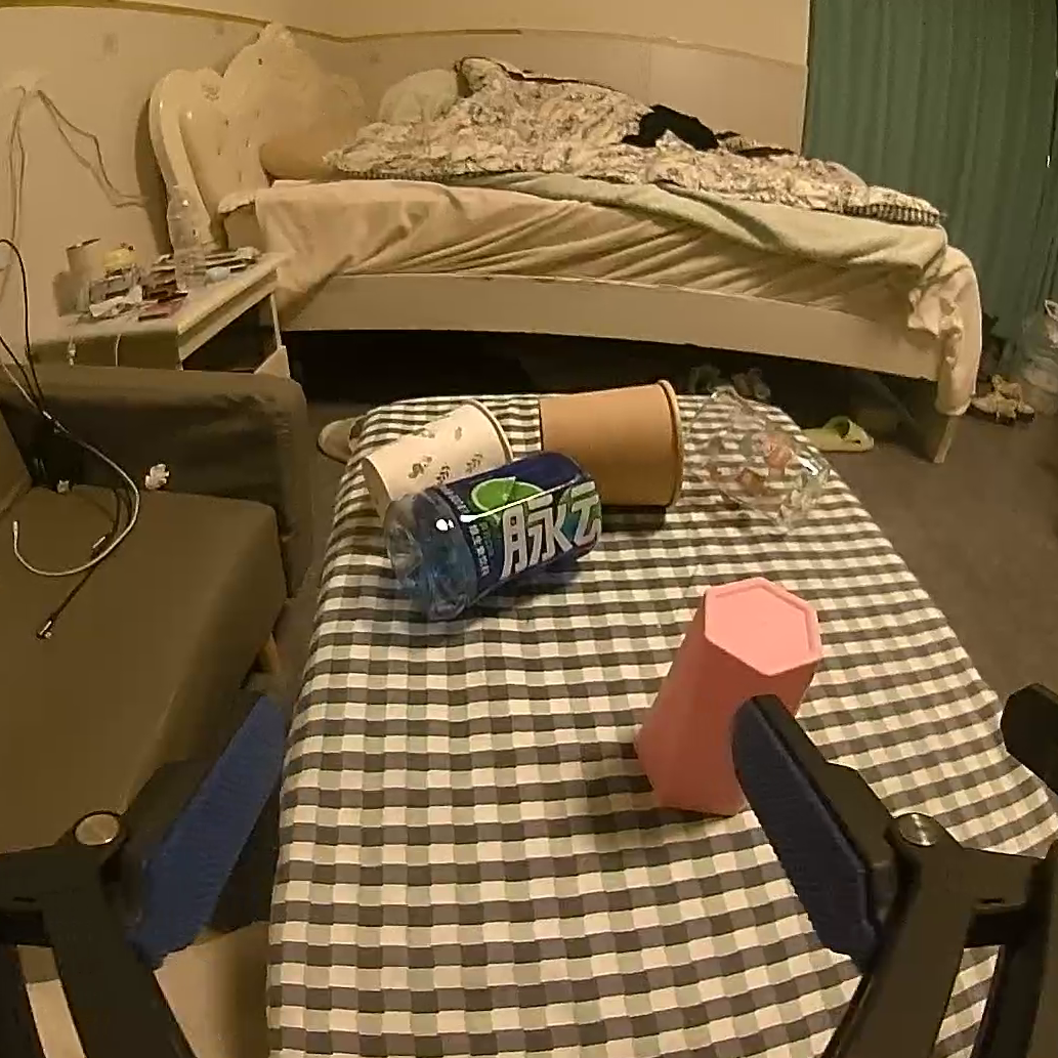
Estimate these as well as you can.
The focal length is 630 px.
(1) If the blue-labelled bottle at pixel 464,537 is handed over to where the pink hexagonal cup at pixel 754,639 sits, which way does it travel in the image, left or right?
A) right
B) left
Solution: A) right
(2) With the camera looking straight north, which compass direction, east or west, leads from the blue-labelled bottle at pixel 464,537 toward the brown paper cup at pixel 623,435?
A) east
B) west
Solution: A) east
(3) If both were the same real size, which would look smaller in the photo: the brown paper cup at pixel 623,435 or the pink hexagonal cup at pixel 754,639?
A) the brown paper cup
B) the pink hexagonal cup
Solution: A) the brown paper cup
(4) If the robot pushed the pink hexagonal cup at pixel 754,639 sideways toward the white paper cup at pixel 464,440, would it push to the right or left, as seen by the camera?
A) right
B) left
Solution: B) left
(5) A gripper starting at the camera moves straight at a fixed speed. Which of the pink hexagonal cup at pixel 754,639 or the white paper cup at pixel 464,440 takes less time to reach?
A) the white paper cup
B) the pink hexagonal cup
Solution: B) the pink hexagonal cup
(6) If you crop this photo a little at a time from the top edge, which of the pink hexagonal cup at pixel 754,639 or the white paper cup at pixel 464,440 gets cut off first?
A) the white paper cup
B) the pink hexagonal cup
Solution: A) the white paper cup
